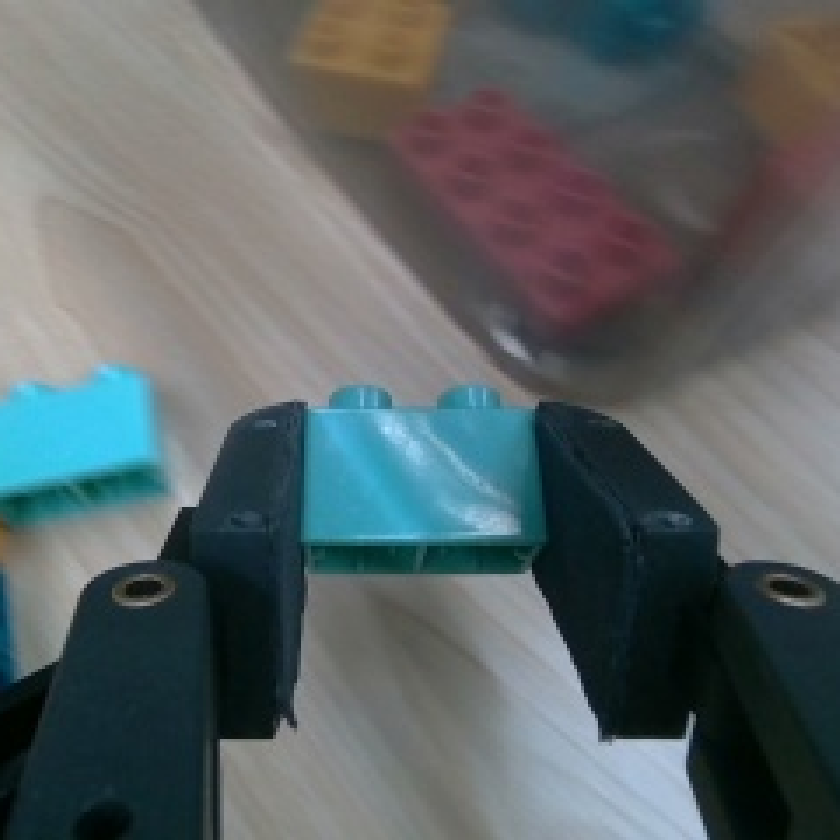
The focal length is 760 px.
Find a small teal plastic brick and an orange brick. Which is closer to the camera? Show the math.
Small teal plastic brick: pixel (68, 439), depth ≈ 13.5 cm
Orange brick: pixel (369, 43), depth ≈ 17.6 cm
Compare the depths: 13.5 < 17.6
Closer: small teal plastic brick
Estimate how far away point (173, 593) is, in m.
0.067
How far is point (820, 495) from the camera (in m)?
0.146
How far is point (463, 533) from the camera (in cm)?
8.8
